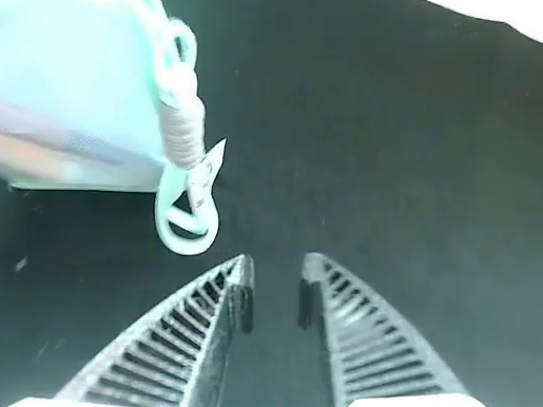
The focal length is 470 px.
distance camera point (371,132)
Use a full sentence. As far as I can tell, point (371,132) is 357 mm from the camera.
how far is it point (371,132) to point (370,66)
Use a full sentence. The distance separating point (371,132) and point (370,66) is roughly 64 mm.
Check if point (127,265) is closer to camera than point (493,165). yes
